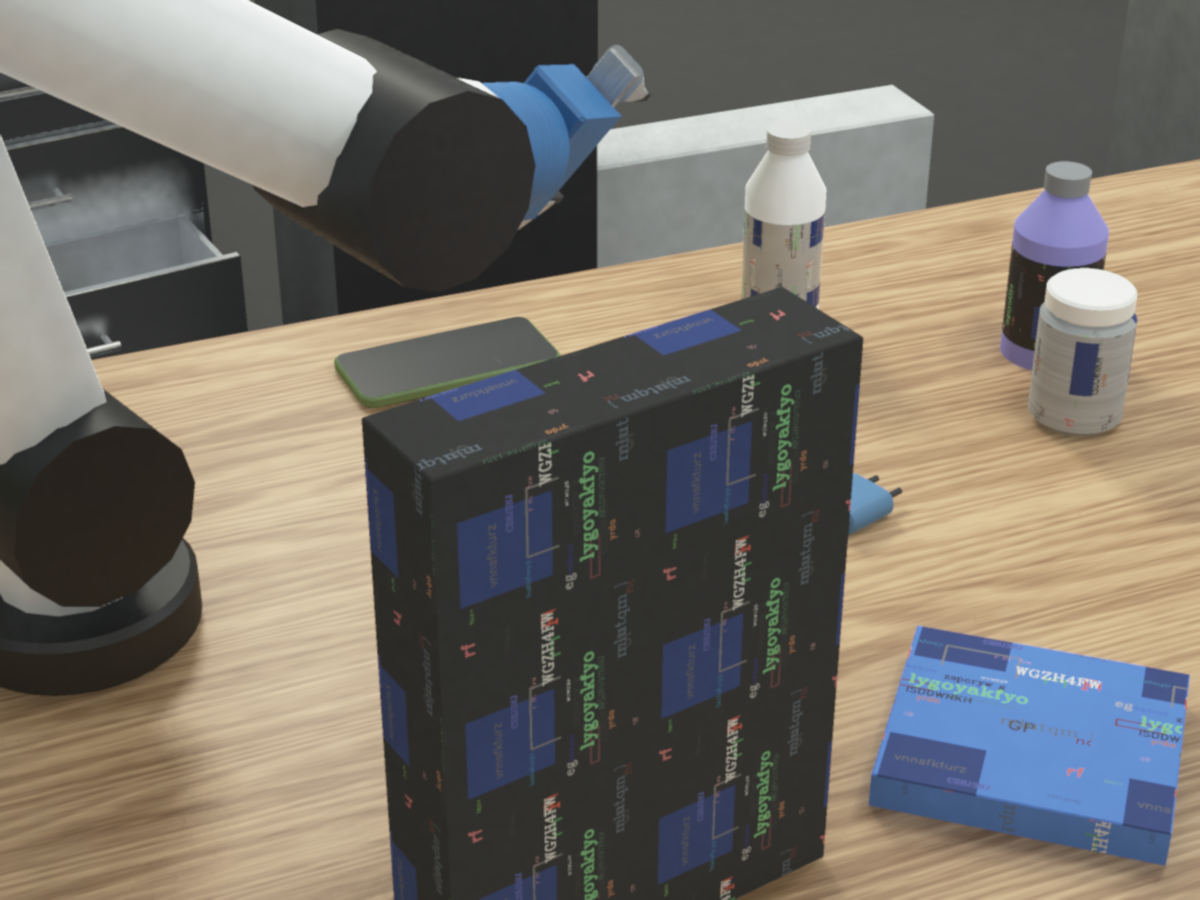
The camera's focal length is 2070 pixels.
In this image, the depth of the bottle at [1049, 252] is roughly 1376 millimeters.
Depth-wise, of the jar at [1083, 352] and the box at [617, 611], the nearer is the box.
In this image, the depth of pixel [1036, 726] is roughly 1061 millimeters.
The difference in camera distance, pixel [857, 499] minus pixel [963, 742], is 200 millimeters.
In this image, the depth of pixel [16, 153] is roughly 2556 millimeters.
In camera coordinates, pixel [1, 279] has a depth of 1003 millimeters.
The distance from the box at [617, 611] to the jar at [1083, 352] is 564 millimeters.
Seen from the camera, pixel [267, 190] lies at a depth of 1047 millimeters.
